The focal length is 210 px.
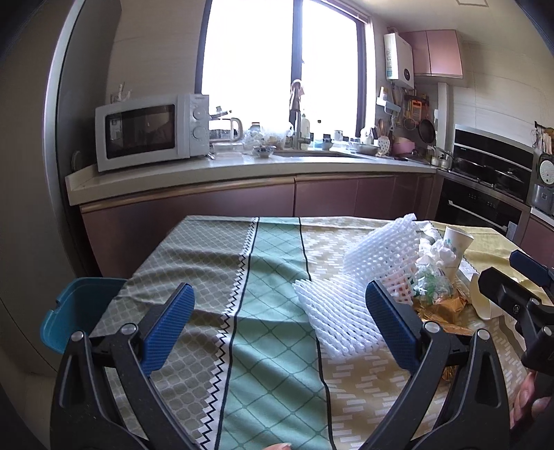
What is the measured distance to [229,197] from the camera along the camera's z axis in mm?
641

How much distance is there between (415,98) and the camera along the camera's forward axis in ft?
5.26

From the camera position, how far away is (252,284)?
0.27m

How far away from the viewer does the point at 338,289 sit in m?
0.26

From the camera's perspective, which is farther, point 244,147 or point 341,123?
point 341,123

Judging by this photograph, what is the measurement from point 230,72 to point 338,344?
1415mm

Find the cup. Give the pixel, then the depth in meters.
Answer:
(455, 246), 0.246 meters

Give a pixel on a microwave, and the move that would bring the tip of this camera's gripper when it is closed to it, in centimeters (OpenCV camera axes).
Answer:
[148,131], offset (-46.1, -36.0, 47.0)

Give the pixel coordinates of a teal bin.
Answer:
(76, 308)

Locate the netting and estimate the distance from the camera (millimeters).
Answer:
(339,321), 202 millimeters

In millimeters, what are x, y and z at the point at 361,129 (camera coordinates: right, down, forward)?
(739, -846, 1699)

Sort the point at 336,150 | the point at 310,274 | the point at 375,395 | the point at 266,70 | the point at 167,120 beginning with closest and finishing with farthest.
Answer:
the point at 375,395, the point at 310,274, the point at 167,120, the point at 266,70, the point at 336,150

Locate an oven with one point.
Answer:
(484, 194)

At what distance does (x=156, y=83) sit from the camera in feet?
2.56

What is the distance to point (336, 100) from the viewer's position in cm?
151.8

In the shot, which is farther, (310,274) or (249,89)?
(249,89)

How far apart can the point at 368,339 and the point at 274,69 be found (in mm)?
1527

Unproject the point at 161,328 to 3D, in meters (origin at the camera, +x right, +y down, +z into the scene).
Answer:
(-0.050, 0.045, 0.073)

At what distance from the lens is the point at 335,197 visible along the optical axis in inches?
34.05

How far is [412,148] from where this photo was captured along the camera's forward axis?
1.62 metres

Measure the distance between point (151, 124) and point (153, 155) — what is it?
0.12 meters

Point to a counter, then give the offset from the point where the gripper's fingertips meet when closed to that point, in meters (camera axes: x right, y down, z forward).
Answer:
(242, 166), offset (-0.111, -0.208, 0.494)

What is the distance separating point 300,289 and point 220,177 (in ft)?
1.50
